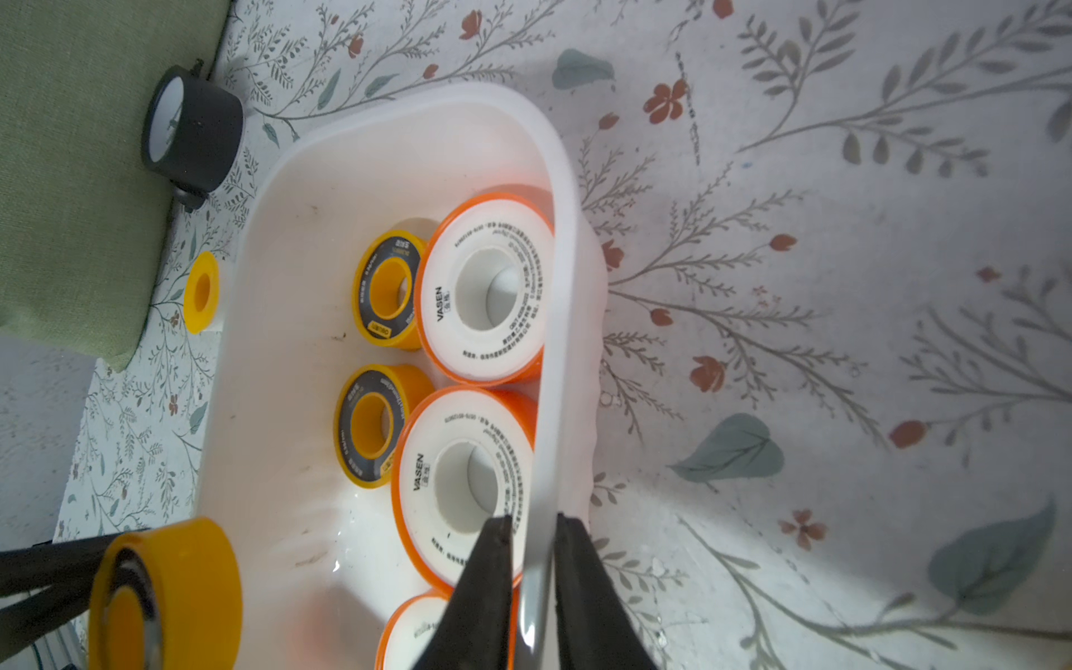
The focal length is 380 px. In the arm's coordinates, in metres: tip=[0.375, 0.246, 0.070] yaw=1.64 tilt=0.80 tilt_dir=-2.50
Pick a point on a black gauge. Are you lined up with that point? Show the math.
Black gauge: at (191, 134)
Where the gripper would land if it went straight down: (596, 501)
Error right in the image: about -0.326 m
Error up in the image: about 0.230 m
Image right, in the arm's axes = (cos(yaw), sin(yaw)) = (cos(1.64), sin(1.64)) = (-0.069, 0.998)
Image up, in the arm's axes = (-sin(yaw), cos(yaw)) = (-0.998, -0.069)
Move = error right * image right + error up * image up = -0.326 * (-0.069, 0.998) + 0.230 * (-0.998, -0.069) = (-0.207, -0.341) m
New position = tip + move = (0.375, 0.246) + (-0.207, -0.341) = (0.168, -0.095) m
Distance to move = sqrt((-0.207)^2 + (-0.341)^2) = 0.399 m
Lined up (within 0.02 m)? 0.399 >= 0.02, so no
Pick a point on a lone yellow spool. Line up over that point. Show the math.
Lone yellow spool: at (200, 293)
Where the gripper would land if it went straight down: (596, 501)
Error right in the image: about -0.304 m
Error up in the image: about 0.106 m
Image right, in the arm's axes = (cos(yaw), sin(yaw)) = (cos(1.64), sin(1.64)) = (-0.069, 0.998)
Image up, in the arm's axes = (-sin(yaw), cos(yaw)) = (-0.998, -0.069)
Move = error right * image right + error up * image up = -0.304 * (-0.069, 0.998) + 0.106 * (-0.998, -0.069) = (-0.085, -0.311) m
New position = tip + move = (0.375, 0.246) + (-0.085, -0.311) = (0.290, -0.065) m
Distance to move = sqrt((-0.085)^2 + (-0.311)^2) = 0.322 m
Lined up before moving (within 0.02 m)? 0.322 >= 0.02, so no
